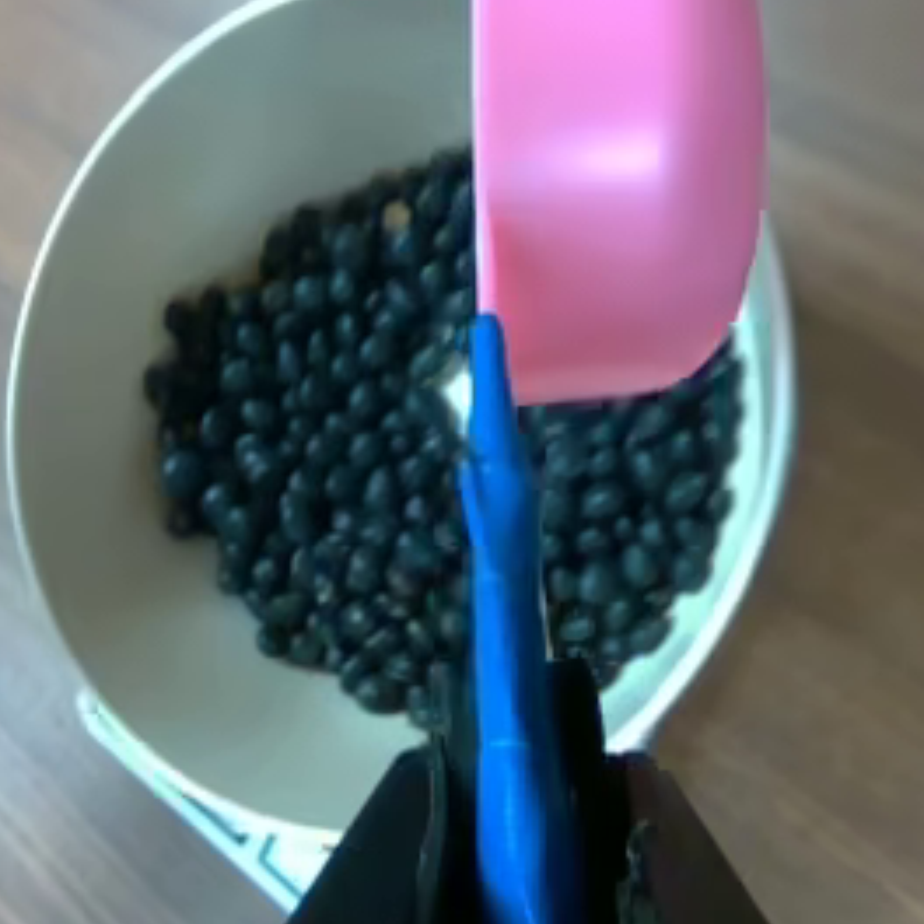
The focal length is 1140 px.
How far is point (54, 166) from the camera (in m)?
0.389
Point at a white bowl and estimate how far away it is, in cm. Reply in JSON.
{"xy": [309, 96], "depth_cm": 25.7}
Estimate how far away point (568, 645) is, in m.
0.242
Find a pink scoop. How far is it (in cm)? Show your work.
Pixel: (621, 36)
Edges: (474, 124), (764, 124)
Apparent size = 764 − 474 = 290 px
Actual size ≈ 3.5 cm
Distance from the camera = focal length × actual size ÷ apparent size = 1140 × 3.5 ÷ 290 = 13.8 cm
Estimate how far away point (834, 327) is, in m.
0.283
